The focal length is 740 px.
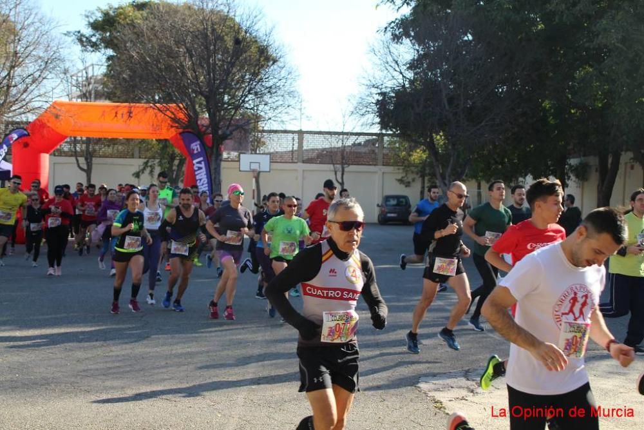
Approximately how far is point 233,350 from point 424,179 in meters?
39.2

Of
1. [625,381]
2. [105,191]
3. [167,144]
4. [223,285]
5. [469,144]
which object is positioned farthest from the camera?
[167,144]

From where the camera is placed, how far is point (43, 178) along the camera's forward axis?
24.7 meters

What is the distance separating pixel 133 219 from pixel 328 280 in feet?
22.3

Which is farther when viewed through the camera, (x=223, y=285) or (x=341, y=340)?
(x=223, y=285)

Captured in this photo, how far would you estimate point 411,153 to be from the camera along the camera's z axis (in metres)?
45.2

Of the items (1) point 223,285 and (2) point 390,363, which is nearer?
(2) point 390,363

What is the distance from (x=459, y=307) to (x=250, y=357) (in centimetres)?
240

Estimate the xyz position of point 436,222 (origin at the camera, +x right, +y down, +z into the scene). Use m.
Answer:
(1.33, 0.08, 8.62)

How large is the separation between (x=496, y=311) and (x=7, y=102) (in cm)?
2276

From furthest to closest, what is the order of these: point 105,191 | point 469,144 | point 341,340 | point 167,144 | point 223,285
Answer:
point 167,144 → point 469,144 → point 105,191 → point 223,285 → point 341,340

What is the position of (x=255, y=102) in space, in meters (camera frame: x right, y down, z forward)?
(-2.45, -4.16, 27.47)

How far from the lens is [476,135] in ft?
85.9

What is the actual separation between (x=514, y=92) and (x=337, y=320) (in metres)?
23.3

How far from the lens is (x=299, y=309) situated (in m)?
11.6

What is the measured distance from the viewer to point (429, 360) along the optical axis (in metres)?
7.99

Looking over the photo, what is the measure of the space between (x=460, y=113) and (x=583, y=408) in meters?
23.2

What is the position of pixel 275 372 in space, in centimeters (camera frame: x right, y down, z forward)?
(-46, 156, 731)

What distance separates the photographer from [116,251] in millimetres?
10633

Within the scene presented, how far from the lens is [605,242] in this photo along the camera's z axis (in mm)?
3541

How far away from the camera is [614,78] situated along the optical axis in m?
19.8

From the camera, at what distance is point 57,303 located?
460 inches

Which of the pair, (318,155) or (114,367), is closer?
(114,367)
